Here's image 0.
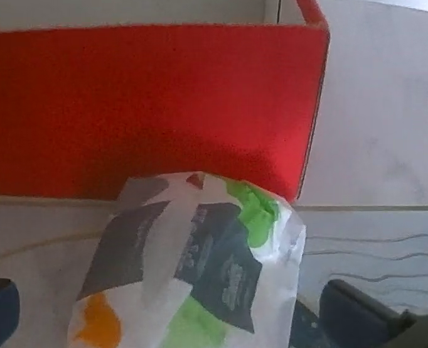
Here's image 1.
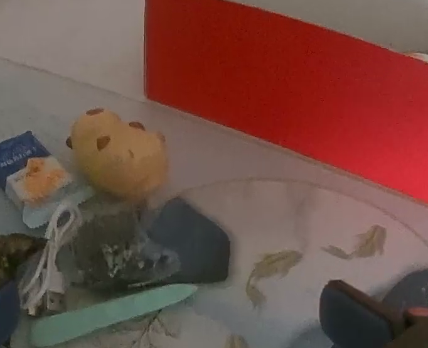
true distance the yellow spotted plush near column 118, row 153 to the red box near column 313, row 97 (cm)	14
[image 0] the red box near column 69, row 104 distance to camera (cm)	20
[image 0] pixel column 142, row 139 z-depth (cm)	22
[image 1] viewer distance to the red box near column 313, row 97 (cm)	32
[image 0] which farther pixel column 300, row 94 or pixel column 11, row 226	pixel column 11, row 226
